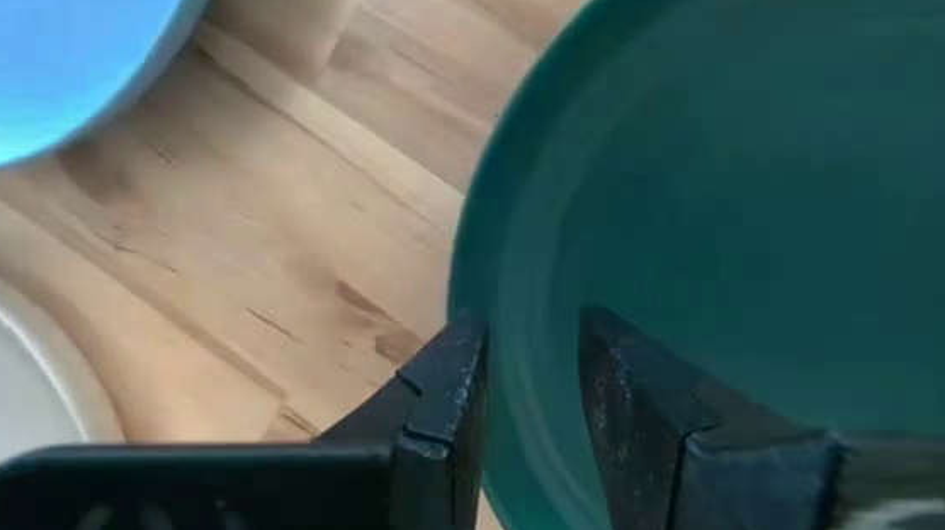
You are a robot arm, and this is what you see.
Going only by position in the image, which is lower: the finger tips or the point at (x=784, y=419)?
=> the point at (x=784, y=419)
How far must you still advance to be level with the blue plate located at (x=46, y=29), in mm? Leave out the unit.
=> 93
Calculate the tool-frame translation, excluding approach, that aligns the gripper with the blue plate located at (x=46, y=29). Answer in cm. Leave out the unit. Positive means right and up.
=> [-15.2, 5.6]
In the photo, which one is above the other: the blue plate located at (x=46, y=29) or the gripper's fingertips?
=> the blue plate located at (x=46, y=29)
